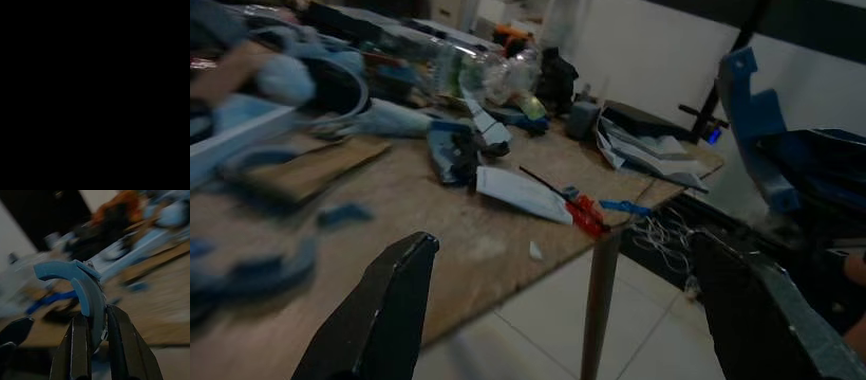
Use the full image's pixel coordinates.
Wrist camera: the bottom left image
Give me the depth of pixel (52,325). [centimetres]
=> 39.1 cm
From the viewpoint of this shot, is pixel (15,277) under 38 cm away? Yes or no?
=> no
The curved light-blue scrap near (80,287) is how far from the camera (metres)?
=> 0.104 m
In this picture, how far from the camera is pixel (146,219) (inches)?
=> 18.9 in
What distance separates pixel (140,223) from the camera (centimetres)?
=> 49.2 cm
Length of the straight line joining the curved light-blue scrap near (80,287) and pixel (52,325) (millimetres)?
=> 305 mm
